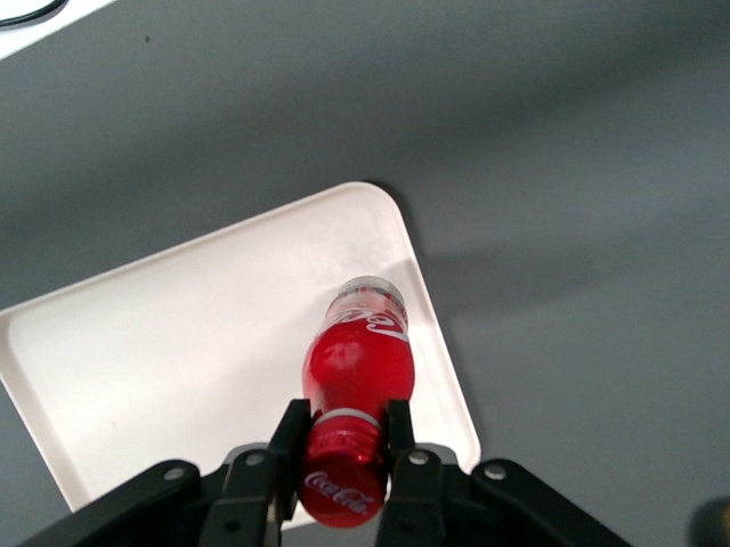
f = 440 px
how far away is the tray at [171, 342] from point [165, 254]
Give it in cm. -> roughly 7.5 cm
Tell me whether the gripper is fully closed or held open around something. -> The gripper is held partly open around a red bottle.
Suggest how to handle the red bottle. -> Grip it gently but firmly
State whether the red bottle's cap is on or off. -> The cap is on.
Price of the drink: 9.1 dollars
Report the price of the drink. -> 9.1 dollars
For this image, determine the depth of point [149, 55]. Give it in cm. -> roughly 32.7 cm
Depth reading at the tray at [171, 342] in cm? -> roughly 37.1 cm
